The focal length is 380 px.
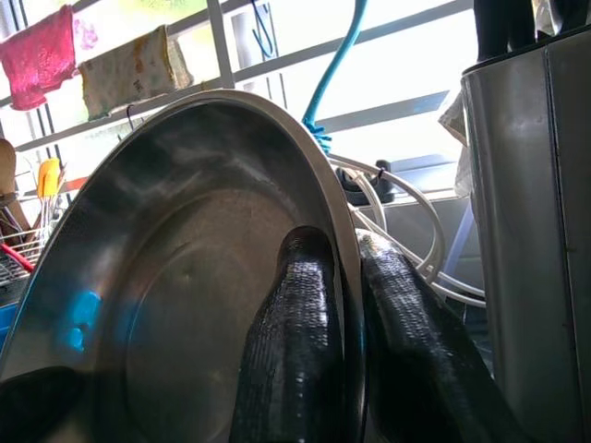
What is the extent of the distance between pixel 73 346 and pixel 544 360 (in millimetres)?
259

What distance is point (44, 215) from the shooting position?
0.775 m

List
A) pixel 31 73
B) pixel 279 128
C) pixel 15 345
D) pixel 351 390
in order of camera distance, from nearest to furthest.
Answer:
1. pixel 351 390
2. pixel 279 128
3. pixel 15 345
4. pixel 31 73

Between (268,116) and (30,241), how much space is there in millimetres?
832

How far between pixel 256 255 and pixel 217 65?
52.2cm

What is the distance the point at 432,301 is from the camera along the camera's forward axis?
66 millimetres

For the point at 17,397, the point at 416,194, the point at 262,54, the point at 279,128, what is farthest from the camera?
the point at 262,54

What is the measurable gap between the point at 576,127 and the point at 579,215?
0.044 meters

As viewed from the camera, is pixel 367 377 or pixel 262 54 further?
pixel 262 54

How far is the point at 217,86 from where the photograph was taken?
0.591 m

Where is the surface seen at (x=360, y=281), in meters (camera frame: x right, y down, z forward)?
(0.014, 0.013, 0.076)

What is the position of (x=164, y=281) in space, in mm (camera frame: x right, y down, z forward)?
(-65, 32, 189)

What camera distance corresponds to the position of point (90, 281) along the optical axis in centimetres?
20.4

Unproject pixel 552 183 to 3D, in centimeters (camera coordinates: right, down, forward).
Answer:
(13.6, -1.8, 19.0)

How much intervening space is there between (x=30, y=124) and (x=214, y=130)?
916 mm

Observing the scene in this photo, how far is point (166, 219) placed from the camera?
7.83 inches

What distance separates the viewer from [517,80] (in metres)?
0.194

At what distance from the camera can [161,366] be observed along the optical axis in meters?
0.168

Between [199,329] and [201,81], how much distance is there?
1.760 feet

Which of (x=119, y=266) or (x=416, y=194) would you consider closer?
(x=119, y=266)

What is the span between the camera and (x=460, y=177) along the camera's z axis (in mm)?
443

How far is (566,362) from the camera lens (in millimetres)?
200

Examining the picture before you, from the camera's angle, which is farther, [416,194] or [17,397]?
[416,194]
